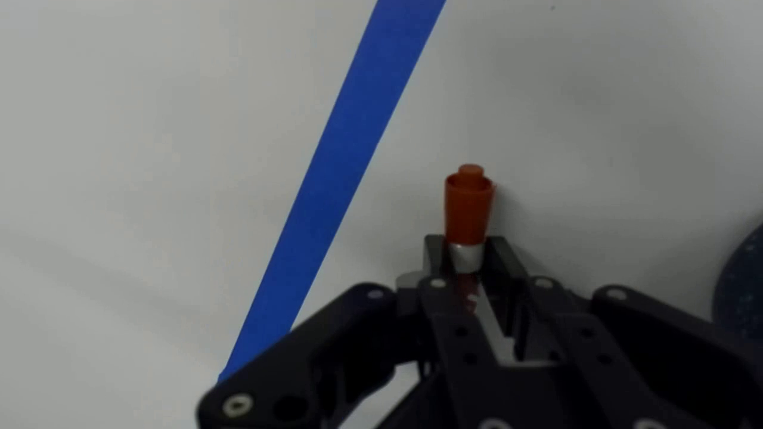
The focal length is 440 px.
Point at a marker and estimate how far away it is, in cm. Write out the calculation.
Location: (468, 209)
Edges: (469, 164), (469, 274)
Span in pixels = 274 - 164 = 110 px
True span ≈ 4.0 cm
Depth = focal length · true span / span in pixels = 440 · 4.0 / 110 = 16.0 cm
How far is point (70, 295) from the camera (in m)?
0.25
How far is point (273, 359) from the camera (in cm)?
9.5
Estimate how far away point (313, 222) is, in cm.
19.9
